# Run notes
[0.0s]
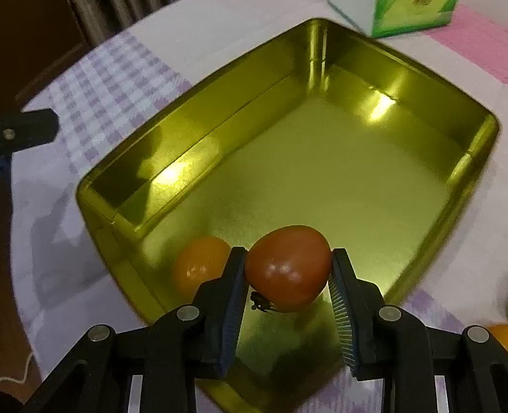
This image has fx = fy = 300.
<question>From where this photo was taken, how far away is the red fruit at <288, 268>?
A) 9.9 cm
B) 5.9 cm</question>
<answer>A) 9.9 cm</answer>
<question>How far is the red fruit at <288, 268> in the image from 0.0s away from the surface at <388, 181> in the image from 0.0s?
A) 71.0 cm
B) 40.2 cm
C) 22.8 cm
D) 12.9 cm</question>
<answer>D) 12.9 cm</answer>
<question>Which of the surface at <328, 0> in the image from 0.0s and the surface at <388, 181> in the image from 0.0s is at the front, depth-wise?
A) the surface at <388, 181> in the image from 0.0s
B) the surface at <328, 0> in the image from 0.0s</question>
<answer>A) the surface at <388, 181> in the image from 0.0s</answer>
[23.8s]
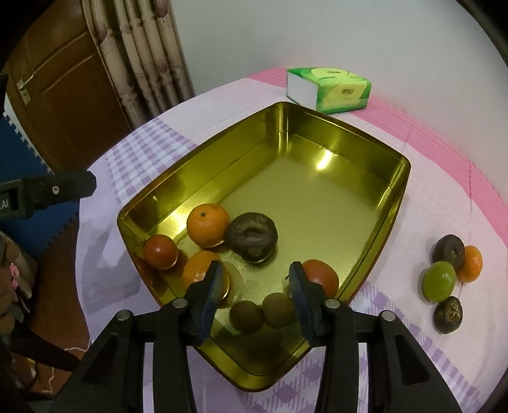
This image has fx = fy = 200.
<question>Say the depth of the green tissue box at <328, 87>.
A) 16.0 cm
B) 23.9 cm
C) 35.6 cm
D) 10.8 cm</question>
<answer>B) 23.9 cm</answer>
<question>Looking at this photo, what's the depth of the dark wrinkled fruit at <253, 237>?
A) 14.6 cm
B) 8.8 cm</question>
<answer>A) 14.6 cm</answer>
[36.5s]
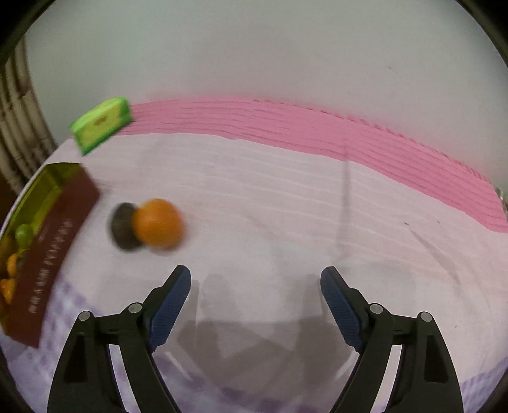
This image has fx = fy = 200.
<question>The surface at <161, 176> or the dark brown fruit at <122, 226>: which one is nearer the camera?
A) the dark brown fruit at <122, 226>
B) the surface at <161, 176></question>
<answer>A) the dark brown fruit at <122, 226></answer>
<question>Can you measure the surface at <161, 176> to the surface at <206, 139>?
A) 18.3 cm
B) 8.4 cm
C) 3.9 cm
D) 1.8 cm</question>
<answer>B) 8.4 cm</answer>
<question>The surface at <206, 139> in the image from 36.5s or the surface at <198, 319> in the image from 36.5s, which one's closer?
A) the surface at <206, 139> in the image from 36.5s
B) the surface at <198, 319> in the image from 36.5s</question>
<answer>B) the surface at <198, 319> in the image from 36.5s</answer>
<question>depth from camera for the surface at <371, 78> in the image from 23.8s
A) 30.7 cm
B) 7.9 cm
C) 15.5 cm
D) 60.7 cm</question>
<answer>A) 30.7 cm</answer>
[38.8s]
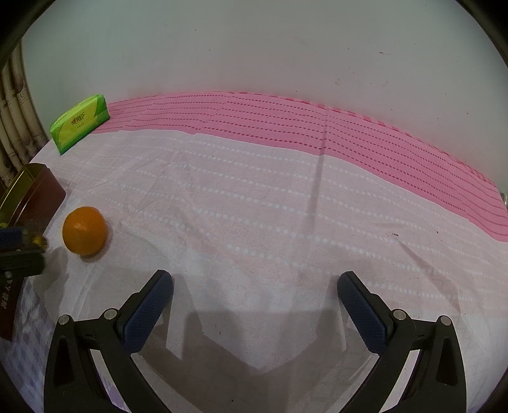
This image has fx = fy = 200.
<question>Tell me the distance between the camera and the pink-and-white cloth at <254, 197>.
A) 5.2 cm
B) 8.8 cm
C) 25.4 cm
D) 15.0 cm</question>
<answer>D) 15.0 cm</answer>
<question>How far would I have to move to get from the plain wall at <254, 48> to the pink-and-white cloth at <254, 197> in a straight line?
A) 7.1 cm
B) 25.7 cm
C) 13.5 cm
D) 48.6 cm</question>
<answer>B) 25.7 cm</answer>
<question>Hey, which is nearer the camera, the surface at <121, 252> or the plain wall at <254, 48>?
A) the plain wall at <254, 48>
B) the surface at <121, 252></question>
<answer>B) the surface at <121, 252></answer>
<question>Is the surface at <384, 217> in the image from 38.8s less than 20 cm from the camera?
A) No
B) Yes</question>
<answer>B) Yes</answer>
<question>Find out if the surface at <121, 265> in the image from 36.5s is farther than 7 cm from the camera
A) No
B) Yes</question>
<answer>B) Yes</answer>
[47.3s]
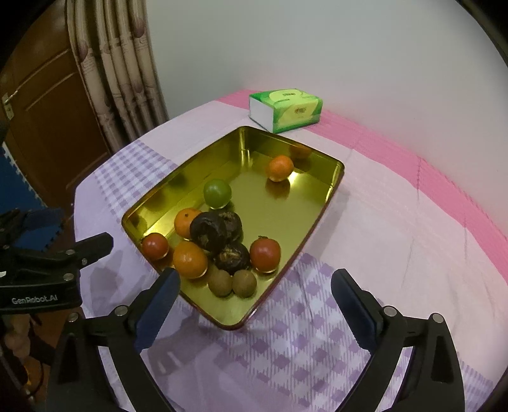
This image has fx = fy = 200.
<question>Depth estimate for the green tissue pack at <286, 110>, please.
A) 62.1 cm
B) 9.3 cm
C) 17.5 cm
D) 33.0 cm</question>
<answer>D) 33.0 cm</answer>
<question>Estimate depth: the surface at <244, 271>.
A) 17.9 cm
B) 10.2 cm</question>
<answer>A) 17.9 cm</answer>
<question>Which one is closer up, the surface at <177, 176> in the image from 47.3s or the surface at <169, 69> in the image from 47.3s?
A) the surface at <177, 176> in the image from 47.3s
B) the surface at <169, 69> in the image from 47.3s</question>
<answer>A) the surface at <177, 176> in the image from 47.3s</answer>
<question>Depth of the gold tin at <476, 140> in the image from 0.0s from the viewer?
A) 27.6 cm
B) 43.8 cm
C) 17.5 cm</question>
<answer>C) 17.5 cm</answer>
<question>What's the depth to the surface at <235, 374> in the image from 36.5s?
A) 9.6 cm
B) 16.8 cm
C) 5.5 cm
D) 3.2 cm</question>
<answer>A) 9.6 cm</answer>
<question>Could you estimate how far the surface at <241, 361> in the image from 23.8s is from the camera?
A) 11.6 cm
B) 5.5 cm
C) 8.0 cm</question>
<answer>A) 11.6 cm</answer>
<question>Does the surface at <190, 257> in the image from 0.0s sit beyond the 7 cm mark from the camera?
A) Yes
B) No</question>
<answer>A) Yes</answer>
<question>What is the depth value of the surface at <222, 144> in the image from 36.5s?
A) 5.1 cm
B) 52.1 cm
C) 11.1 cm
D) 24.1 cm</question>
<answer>D) 24.1 cm</answer>
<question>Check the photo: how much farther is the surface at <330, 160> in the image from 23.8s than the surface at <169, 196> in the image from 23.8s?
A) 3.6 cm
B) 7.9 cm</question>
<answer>A) 3.6 cm</answer>
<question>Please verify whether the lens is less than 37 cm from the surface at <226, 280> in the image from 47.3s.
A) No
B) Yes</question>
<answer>B) Yes</answer>
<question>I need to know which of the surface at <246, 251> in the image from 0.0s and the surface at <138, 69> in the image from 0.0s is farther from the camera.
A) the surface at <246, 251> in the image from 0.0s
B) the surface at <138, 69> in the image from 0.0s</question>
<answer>B) the surface at <138, 69> in the image from 0.0s</answer>
